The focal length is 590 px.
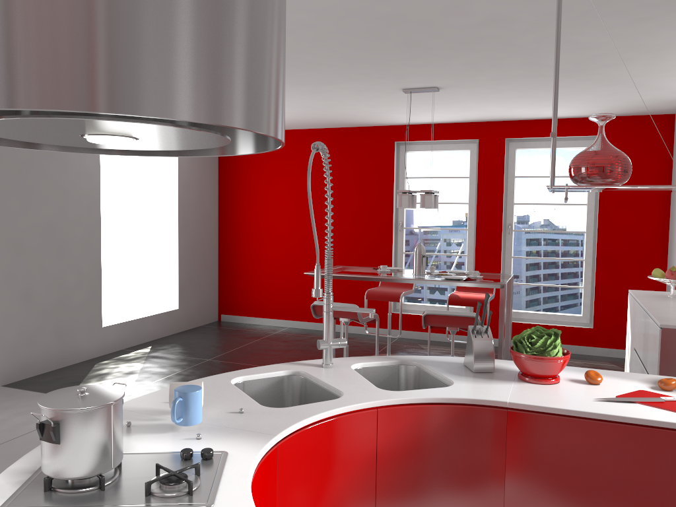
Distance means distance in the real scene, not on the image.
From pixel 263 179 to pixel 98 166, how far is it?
7.68 feet

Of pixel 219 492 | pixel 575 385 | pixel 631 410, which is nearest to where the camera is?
pixel 219 492

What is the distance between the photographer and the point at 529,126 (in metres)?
6.56

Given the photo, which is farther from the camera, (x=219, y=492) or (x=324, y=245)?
(x=324, y=245)

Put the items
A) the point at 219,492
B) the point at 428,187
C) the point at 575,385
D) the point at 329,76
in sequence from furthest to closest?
the point at 428,187
the point at 329,76
the point at 575,385
the point at 219,492

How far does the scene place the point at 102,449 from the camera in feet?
4.38

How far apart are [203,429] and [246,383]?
575 mm

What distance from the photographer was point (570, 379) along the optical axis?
7.62 ft

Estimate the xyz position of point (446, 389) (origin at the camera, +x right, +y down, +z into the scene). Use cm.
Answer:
(40, 50, 216)

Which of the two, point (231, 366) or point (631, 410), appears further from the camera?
point (231, 366)

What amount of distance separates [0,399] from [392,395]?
3.94 meters

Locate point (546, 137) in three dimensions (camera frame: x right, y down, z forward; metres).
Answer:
(2.33, -1.29, 6.54)

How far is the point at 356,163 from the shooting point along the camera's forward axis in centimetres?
732

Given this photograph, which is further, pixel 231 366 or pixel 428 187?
pixel 428 187

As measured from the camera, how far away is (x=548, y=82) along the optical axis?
4735mm

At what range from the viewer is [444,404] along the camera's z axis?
208cm

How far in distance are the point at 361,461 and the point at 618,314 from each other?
526cm

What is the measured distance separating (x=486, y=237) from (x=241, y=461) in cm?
570

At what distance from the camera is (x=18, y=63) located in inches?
29.8

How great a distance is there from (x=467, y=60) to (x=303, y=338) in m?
4.07

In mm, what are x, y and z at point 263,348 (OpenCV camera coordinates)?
(-829, 1065, 6534)

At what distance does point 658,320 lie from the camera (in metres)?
3.68

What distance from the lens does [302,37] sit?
3.62 metres
